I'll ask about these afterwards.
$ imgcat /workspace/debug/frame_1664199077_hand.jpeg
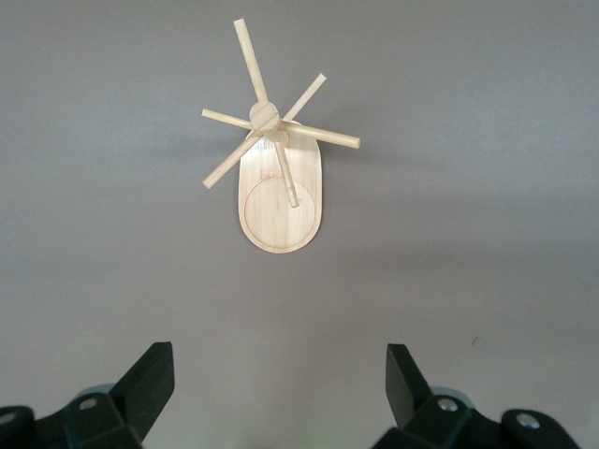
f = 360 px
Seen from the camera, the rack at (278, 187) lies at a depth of 23 inches.
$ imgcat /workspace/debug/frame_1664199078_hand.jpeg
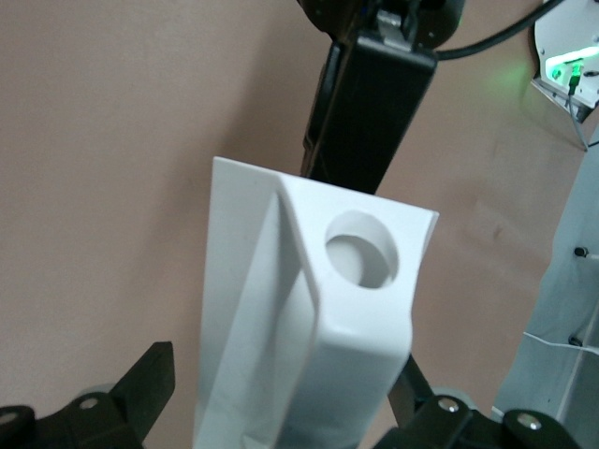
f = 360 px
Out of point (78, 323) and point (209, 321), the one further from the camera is point (78, 323).
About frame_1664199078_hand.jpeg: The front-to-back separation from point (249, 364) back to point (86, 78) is 9 inches.
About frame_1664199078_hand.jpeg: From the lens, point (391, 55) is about 6 inches away.
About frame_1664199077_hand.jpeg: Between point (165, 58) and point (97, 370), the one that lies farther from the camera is point (97, 370).
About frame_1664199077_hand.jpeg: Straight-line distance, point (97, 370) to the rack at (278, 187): 19 inches.
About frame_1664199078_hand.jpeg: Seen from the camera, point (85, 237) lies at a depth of 16 inches.
